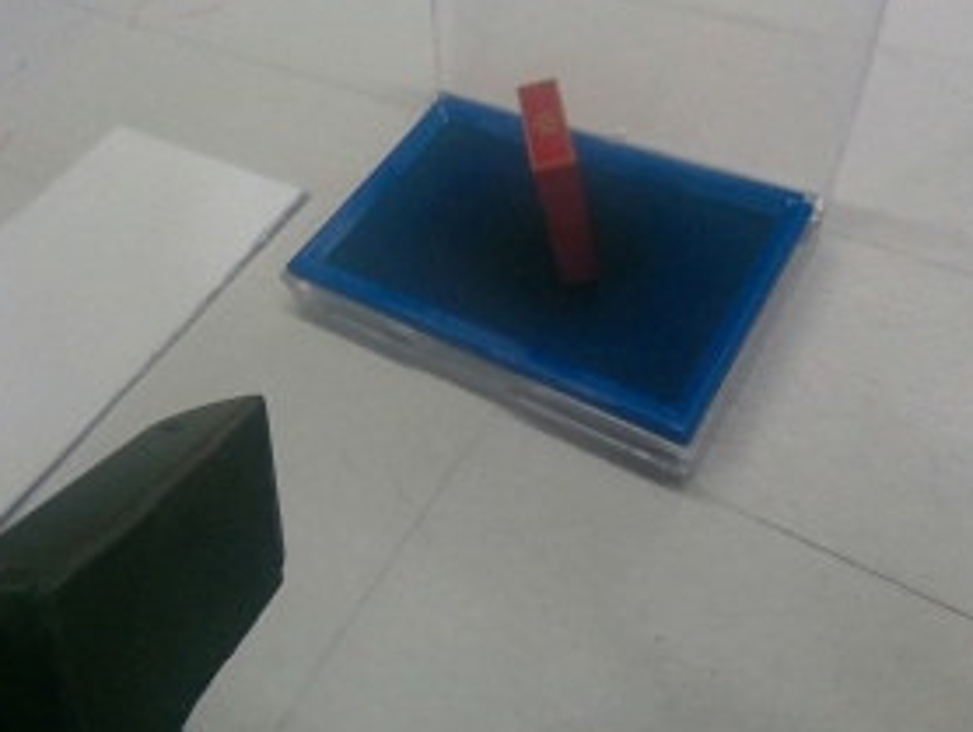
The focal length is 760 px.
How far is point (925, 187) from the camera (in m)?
0.23
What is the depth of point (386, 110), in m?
0.29
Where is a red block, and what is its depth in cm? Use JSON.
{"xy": [561, 176], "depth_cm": 17.5}
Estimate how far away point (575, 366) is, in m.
0.19
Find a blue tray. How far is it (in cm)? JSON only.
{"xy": [369, 257], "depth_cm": 22.5}
